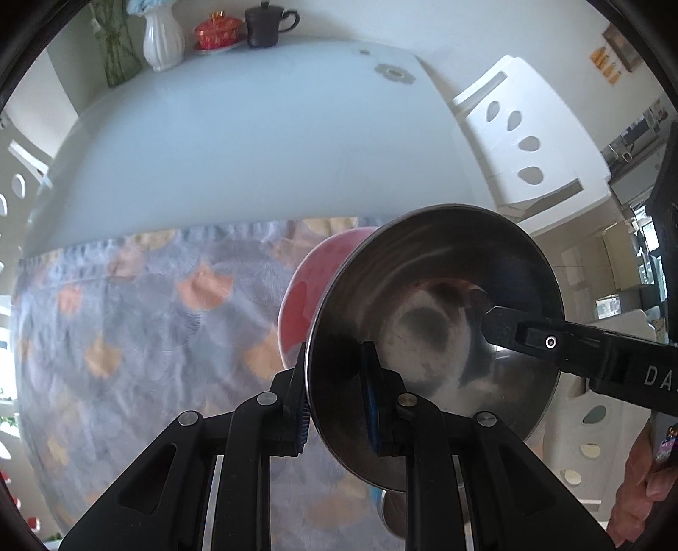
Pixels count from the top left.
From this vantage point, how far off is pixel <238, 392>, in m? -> 0.193 metres
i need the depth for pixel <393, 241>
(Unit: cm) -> 11.1 centimetres
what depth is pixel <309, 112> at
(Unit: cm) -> 30.1 centimetres
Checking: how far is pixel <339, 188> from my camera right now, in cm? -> 26.8 centimetres
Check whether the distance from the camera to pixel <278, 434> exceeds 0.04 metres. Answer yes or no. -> yes
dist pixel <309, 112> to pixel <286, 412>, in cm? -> 35.8 centimetres
